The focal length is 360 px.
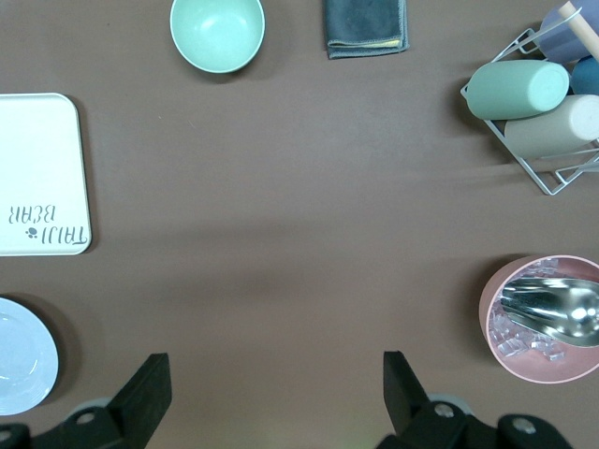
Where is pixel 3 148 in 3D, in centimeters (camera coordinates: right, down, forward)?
(-49.6, -12.9, 59.6)

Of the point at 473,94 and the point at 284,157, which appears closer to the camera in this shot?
the point at 473,94

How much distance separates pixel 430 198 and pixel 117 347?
0.606m

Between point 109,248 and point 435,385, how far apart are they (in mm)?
620

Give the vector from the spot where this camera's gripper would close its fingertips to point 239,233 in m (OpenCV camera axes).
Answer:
(-0.094, -0.047, 0.444)

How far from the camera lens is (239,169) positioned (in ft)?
1.941

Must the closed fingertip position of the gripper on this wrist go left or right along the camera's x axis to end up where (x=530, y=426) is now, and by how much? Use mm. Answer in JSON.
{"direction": "right", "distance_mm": 70}

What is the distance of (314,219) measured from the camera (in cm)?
60.0

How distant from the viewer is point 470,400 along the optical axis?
0.641 meters

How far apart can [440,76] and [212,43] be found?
355mm

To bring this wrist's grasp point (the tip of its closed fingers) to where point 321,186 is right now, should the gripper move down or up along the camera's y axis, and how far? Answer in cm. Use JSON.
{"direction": "up", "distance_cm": 12.4}

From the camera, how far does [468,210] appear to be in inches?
23.22

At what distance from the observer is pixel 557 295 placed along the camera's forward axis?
21.30 inches

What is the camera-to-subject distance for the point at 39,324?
1.998 feet

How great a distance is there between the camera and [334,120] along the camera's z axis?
22.63 inches

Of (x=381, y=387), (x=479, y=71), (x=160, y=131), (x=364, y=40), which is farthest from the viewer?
(x=381, y=387)

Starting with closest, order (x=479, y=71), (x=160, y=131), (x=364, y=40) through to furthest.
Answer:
(x=479, y=71)
(x=364, y=40)
(x=160, y=131)

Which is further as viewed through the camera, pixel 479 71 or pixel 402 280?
pixel 402 280

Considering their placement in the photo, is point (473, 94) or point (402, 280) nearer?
point (473, 94)

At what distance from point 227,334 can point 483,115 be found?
535 mm

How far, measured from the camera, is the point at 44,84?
0.581 metres

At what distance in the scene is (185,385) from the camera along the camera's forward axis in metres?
0.655

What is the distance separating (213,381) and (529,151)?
629mm

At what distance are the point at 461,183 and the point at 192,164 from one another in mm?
440

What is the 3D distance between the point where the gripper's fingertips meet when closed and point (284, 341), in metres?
0.493

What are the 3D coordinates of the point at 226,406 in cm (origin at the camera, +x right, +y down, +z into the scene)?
(-13.7, 33.0, 65.8)

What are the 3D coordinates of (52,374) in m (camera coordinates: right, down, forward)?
(-0.433, 0.259, 0.625)
